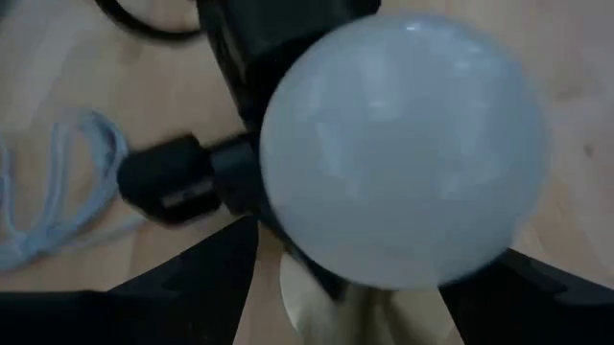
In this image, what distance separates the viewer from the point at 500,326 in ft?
0.227

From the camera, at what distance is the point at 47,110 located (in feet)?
1.000

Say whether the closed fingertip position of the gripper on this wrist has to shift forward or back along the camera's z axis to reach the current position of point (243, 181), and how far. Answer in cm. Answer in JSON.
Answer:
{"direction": "forward", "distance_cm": 5.1}

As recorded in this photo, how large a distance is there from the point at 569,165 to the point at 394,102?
214 mm

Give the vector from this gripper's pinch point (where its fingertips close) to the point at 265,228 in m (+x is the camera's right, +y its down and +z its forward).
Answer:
(-0.041, 0.019, 0.106)

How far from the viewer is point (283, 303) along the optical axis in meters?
0.189

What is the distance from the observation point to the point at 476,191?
0.064 m

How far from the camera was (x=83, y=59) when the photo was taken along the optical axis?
33.7 centimetres

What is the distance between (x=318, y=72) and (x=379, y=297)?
0.495 ft

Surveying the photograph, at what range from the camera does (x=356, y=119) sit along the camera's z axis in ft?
0.220

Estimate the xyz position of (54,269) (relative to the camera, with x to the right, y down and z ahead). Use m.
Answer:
(-0.181, 0.068, 0.218)

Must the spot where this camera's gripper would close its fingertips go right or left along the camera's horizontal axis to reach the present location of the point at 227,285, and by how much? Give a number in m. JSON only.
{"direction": "left", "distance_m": 0.031}

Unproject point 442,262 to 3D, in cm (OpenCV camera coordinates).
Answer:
(3.0, 2.0, 6.9)

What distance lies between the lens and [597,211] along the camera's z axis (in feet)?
0.638

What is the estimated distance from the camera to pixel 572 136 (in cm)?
21.7

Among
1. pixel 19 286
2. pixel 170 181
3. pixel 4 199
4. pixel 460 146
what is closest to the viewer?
pixel 460 146

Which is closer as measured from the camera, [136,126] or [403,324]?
[403,324]

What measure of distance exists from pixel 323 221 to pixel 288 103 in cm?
2.9

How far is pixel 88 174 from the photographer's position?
258mm

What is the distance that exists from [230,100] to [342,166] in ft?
0.757

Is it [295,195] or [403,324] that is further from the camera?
[403,324]

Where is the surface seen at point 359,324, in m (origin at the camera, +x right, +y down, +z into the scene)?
(0.029, 0.086, 0.177)

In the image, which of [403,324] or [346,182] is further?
[403,324]

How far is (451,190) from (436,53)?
29mm

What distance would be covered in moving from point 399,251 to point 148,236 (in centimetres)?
20.7

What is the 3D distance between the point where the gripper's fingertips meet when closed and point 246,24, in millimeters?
84

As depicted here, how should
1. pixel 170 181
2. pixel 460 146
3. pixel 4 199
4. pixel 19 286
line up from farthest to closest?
pixel 4 199 → pixel 19 286 → pixel 170 181 → pixel 460 146
